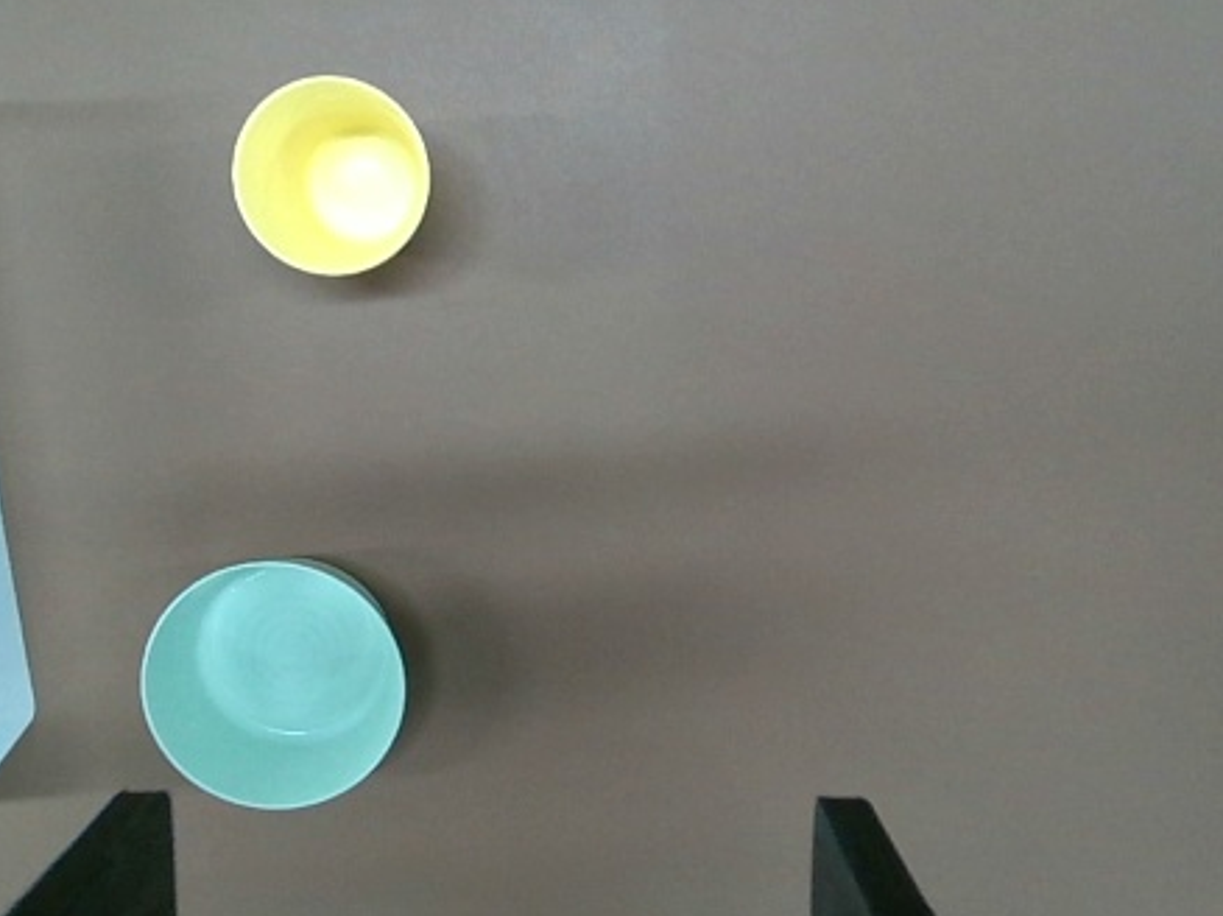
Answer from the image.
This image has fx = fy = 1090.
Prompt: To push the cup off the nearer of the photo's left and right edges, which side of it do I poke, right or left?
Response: right

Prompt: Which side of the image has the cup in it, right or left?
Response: left

